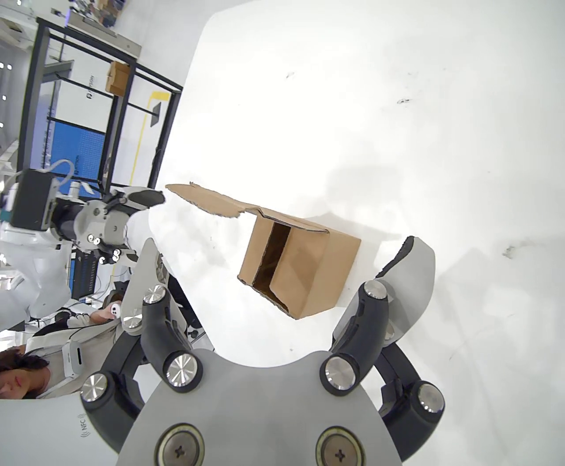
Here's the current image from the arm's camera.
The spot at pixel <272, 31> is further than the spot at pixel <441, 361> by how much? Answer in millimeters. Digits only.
175
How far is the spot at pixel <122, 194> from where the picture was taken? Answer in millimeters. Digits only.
296
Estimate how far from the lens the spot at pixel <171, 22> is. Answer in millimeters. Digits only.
2413
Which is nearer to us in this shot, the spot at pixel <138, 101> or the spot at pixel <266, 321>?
spot at pixel <266, 321>
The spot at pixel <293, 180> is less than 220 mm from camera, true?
No.
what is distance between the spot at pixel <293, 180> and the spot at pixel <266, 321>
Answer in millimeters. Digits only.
204
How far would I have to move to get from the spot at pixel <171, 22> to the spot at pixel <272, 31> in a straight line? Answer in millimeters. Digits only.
3195
